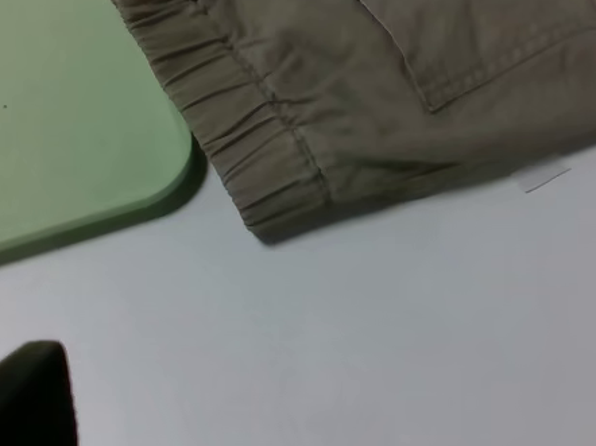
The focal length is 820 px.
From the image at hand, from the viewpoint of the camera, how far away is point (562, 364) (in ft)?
1.162

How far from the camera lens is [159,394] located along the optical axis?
1.156ft

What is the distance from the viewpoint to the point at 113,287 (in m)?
0.377

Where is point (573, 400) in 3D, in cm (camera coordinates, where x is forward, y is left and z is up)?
(34.7, -11.5, -7.4)

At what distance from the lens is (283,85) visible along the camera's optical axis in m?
0.376

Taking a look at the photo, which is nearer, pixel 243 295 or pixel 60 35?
pixel 243 295

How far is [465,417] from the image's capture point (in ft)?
1.130

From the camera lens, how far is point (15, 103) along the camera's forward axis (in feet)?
1.385

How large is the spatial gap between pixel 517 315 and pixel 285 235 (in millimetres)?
111

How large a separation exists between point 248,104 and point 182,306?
0.096 metres

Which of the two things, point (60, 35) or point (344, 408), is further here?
point (60, 35)

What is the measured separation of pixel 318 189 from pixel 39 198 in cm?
13.5

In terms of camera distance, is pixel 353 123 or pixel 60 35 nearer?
pixel 353 123

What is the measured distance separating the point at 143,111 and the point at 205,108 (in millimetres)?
59

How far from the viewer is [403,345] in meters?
0.360

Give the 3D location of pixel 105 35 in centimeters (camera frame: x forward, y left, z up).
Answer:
(44.4, 10.4, 10.2)

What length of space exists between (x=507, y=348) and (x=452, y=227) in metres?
0.062

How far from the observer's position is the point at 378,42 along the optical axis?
1.308 feet

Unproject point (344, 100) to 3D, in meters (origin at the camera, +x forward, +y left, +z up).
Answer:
(0.382, -0.022, 0.058)

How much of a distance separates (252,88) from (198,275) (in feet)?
0.294

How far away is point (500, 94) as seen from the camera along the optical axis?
0.405 meters
